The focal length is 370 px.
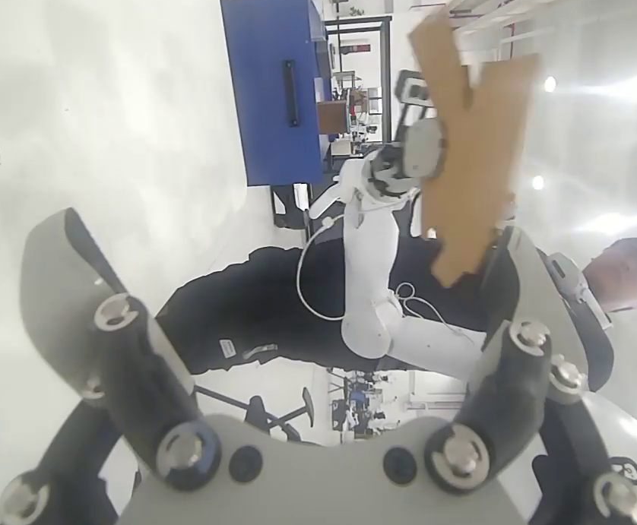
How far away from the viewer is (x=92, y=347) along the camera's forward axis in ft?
0.252

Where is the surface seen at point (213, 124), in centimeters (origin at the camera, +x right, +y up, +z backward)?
(-17.4, 22.7, -58.2)

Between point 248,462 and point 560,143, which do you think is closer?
point 248,462

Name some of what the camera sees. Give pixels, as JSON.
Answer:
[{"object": "carton", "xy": [474, 153]}]

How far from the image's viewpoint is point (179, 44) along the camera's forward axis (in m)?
0.459

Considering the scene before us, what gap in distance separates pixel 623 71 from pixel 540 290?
6.709 metres

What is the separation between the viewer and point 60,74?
271 mm

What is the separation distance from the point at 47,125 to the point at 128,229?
12.7 cm

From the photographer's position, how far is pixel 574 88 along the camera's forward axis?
5369 mm

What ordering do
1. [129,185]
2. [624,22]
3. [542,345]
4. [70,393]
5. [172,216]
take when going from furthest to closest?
[624,22] → [172,216] → [129,185] → [70,393] → [542,345]

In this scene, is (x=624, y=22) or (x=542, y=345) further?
(x=624, y=22)

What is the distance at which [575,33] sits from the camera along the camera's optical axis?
519.2 cm

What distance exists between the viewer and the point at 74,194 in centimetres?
29.3

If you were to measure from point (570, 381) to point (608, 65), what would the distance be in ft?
22.693

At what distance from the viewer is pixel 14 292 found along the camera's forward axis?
0.245 metres

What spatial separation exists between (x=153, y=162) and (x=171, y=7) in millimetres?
220

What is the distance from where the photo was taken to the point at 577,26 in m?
5.124

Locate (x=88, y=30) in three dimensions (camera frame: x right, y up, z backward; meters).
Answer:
(-0.208, 0.207, -0.297)
